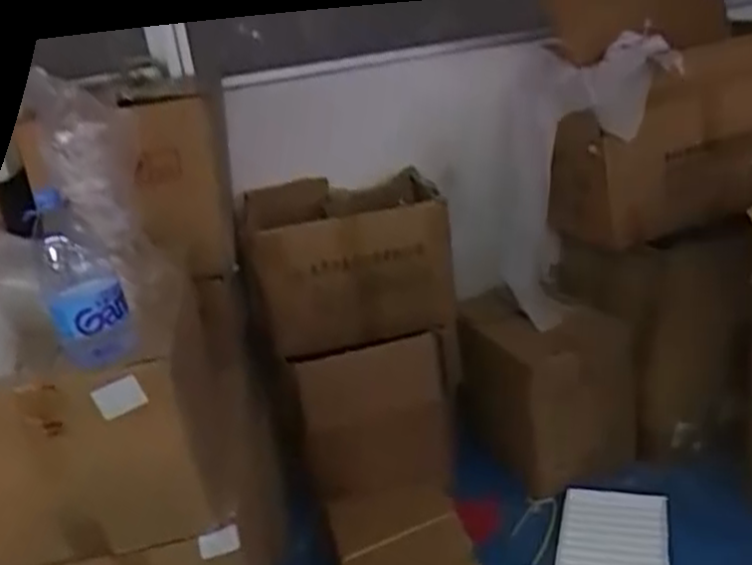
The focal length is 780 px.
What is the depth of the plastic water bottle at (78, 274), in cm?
120.3
